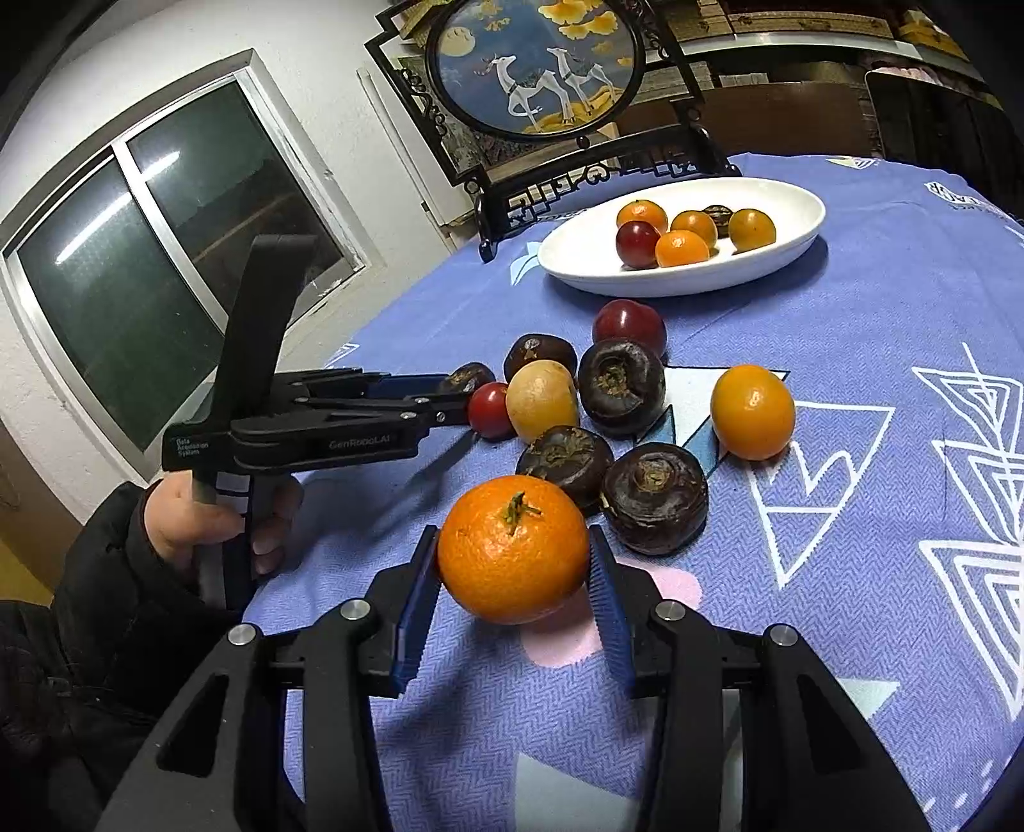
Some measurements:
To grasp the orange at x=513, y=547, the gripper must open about 1.7 inches.
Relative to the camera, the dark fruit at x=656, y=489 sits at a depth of 5.1 inches.
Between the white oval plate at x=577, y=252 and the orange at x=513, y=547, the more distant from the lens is the white oval plate.
